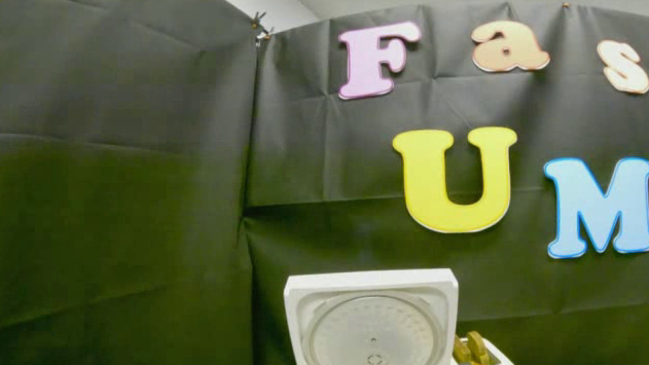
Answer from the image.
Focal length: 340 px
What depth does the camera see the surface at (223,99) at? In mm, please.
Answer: 1115 mm
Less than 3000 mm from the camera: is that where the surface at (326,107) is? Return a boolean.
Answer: true
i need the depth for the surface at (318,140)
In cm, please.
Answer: 109.0 cm
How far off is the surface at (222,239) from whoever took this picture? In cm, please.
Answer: 100.9 cm
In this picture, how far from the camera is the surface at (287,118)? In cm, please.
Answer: 116.2 cm
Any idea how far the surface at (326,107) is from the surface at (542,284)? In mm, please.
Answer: 940 mm
